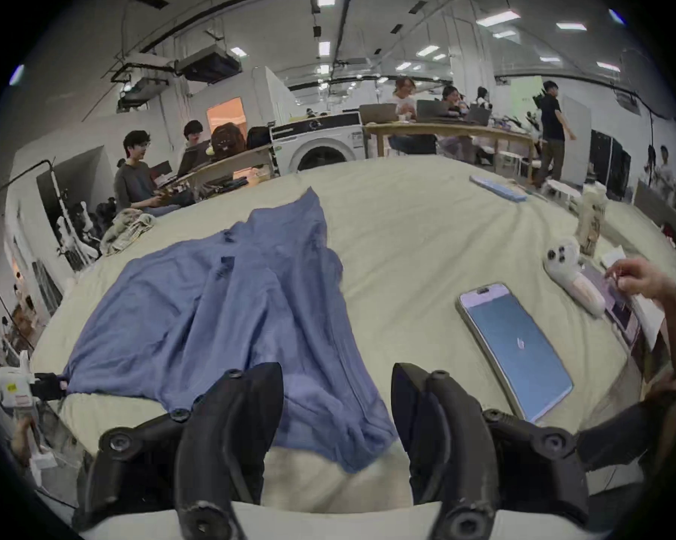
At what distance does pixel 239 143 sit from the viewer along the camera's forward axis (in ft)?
3.999

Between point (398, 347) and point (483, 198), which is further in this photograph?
point (483, 198)

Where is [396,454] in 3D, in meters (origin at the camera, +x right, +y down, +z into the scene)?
(0.041, 0.130, 0.109)

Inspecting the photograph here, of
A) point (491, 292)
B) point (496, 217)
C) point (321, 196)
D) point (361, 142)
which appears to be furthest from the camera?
point (361, 142)

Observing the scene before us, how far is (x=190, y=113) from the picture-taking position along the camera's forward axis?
12.943 ft

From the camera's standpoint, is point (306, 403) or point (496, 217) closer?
point (306, 403)

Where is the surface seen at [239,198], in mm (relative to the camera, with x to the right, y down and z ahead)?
(-382, -280, 744)

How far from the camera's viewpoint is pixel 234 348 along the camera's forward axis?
7.52 inches

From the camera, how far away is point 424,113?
4.449 feet

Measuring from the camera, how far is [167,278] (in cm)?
30.9

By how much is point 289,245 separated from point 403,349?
0.228 metres

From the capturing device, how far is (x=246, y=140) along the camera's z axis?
4.222ft

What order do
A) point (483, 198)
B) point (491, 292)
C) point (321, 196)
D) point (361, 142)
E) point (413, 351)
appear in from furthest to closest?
point (361, 142) > point (321, 196) > point (483, 198) > point (491, 292) > point (413, 351)

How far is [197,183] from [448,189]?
69.21 inches

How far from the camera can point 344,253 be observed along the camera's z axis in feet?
1.007

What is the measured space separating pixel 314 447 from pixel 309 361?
0.242 feet

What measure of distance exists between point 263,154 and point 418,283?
147.9cm

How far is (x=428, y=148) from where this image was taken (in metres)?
1.769

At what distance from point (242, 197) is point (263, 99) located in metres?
5.870

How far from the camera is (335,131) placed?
1167 mm

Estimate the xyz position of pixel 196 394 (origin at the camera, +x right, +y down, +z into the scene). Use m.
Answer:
(-0.137, 0.120, 0.153)

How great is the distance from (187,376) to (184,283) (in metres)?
0.175

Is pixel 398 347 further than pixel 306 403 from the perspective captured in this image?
Yes
